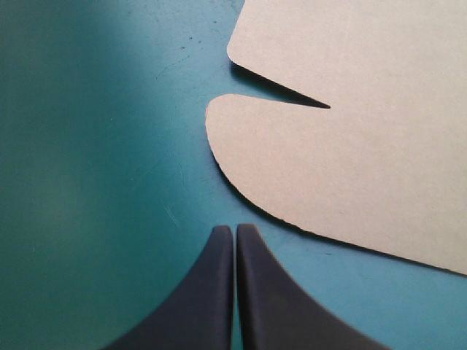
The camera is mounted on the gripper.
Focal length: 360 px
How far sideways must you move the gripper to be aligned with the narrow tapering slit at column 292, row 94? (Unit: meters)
0.051m right, roughly.
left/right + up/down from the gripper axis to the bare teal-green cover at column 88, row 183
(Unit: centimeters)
You'd move 11.0cm left and 4.7cm down.
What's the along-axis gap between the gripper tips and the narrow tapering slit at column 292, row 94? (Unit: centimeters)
The narrow tapering slit at column 292, row 94: 19.8cm.
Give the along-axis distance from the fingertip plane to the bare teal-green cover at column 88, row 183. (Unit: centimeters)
Approximately 15.6cm.
